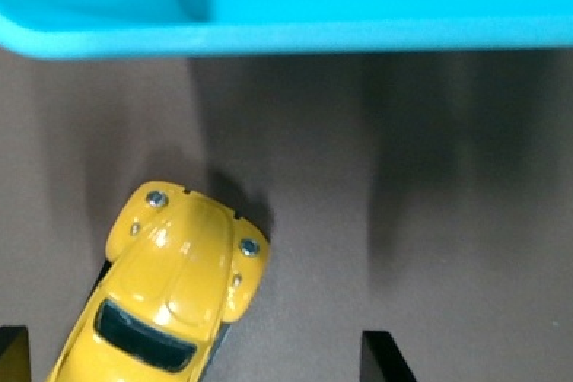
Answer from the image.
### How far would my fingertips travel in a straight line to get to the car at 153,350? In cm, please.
1.3

